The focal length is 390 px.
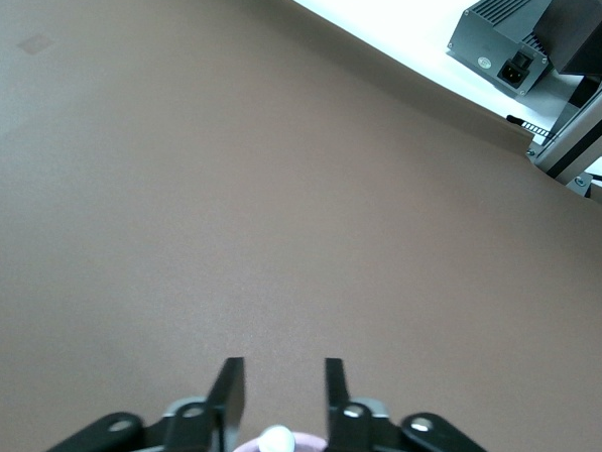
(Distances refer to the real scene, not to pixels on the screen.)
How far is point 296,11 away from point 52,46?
0.285 m

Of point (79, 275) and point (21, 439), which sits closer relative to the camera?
point (21, 439)

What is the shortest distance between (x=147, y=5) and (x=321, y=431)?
1.645 ft

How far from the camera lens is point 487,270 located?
337mm

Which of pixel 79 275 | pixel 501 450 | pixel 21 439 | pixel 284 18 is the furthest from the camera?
pixel 284 18

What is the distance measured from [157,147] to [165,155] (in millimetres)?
13

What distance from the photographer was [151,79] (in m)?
0.416

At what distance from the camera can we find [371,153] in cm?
39.3

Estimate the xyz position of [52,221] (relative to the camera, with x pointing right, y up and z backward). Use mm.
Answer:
(-204, 4, -323)

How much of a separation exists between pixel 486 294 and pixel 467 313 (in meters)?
0.027

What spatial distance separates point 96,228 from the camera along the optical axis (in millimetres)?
323

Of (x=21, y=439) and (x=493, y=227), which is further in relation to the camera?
(x=493, y=227)

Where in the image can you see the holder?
(302, 449)

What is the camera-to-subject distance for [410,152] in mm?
399

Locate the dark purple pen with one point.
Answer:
(277, 445)

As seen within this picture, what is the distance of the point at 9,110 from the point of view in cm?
37.6

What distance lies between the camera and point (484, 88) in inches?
18.88

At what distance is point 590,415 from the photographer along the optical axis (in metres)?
0.283

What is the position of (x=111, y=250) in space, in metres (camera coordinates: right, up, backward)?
(-0.152, -0.020, -0.315)
